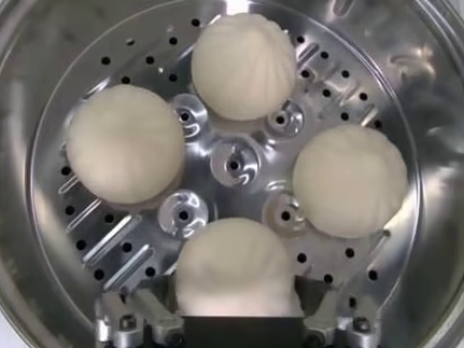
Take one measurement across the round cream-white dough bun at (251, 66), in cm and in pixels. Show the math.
Physical span ≈ 7.1 cm
Endpoints: (192, 66), (295, 66)
Span in the image = 295 - 192 = 103 px
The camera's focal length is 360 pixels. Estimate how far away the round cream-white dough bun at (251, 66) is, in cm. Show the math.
Depth = focal length × physical span / span in the image = 360 × 7.1 / 103 = 24.8 cm
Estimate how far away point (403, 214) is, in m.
0.252
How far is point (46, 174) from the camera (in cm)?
24.2
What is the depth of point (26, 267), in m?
0.196
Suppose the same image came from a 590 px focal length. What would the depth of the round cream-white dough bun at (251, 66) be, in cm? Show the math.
Depth = focal length × physical span / span in the image = 590 × 7.1 / 103 = 40.7 cm
